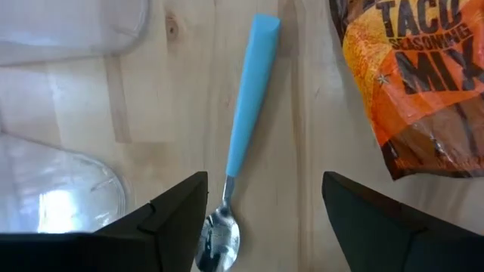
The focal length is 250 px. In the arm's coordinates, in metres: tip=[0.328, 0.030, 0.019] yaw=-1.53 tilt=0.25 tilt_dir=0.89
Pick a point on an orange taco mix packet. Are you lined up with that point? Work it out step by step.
Orange taco mix packet: at (416, 83)
Spot straight below the gripper: (273, 159)
Gap right in the picture ≈ 0.061 m
Gap up in the picture ≈ 0.043 m
Picture right, in the arm's axes = (cos(yaw), sin(yaw)) = (cos(-1.53), sin(-1.53)) = (0.041, -0.999)
Picture up, in the arm's axes = (-sin(yaw), cos(yaw)) = (0.999, 0.041)
Move = gap right * picture right + gap up * picture up = 0.061 * (0.041, -0.999) + 0.043 * (0.999, 0.041) = (0.045, -0.059) m
Goal = tip + move = (0.328, 0.030) + (0.045, -0.059) = (0.373, -0.029) m
Length of the move = sqrt(0.045^2 + (-0.059)^2) = 0.074 m
Lined up (within 0.02 m)? 0.074 >= 0.02, so no
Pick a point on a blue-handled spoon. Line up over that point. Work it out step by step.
Blue-handled spoon: at (246, 128)
Spot straight below the gripper: (273, 159)
Gap right in the picture ≈ -0.015 m
Gap up in the picture ≈ 0.019 m
Picture right, in the arm's axes = (cos(yaw), sin(yaw)) = (cos(-1.53), sin(-1.53)) = (0.041, -0.999)
Picture up, in the arm's axes = (-sin(yaw), cos(yaw)) = (0.999, 0.041)
Move = gap right * picture right + gap up * picture up = -0.015 * (0.041, -0.999) + 0.019 * (0.999, 0.041) = (0.018, 0.016) m
Goal = tip + move = (0.328, 0.030) + (0.018, 0.016) = (0.346, 0.046) m
Length of the move = sqrt(0.018^2 + 0.016^2) = 0.024 m
Lined up to begin with (within 0.02 m)? 0.024 >= 0.02, so no
